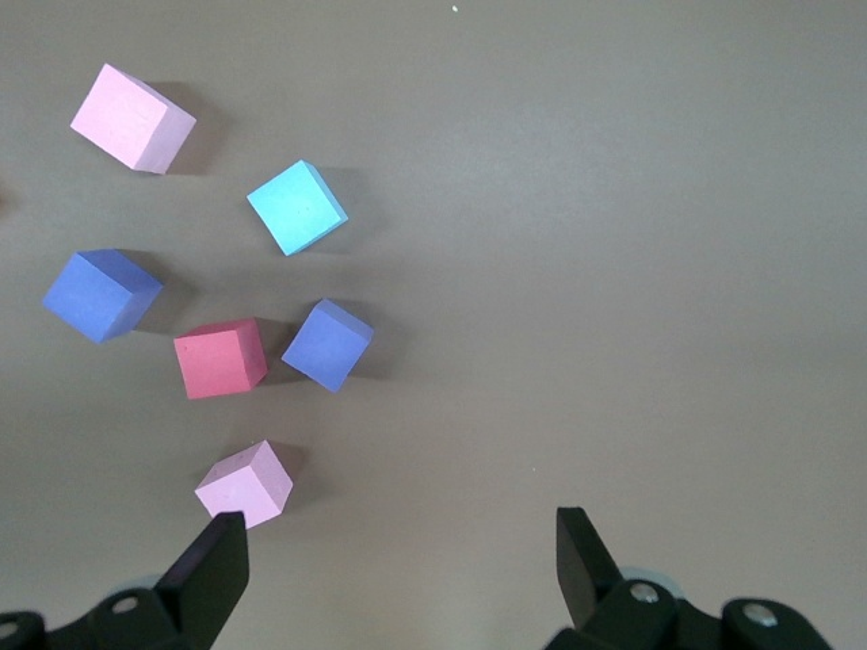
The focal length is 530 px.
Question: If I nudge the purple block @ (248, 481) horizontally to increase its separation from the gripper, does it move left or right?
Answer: left

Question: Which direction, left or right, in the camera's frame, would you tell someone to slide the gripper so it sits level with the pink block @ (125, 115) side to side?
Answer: left

